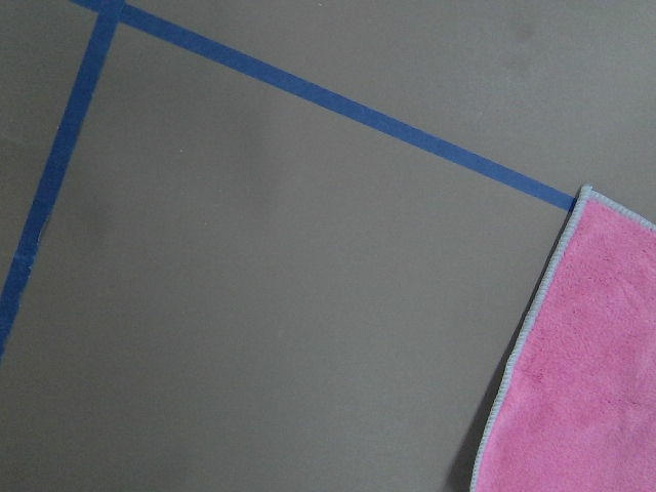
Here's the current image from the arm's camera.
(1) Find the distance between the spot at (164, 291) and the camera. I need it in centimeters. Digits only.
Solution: 26.6
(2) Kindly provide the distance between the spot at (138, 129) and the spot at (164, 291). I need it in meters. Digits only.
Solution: 0.089
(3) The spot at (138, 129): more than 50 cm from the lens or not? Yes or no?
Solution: no
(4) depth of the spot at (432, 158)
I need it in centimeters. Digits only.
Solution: 29.2
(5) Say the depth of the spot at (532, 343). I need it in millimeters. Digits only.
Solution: 319
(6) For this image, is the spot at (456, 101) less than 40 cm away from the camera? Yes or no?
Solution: yes
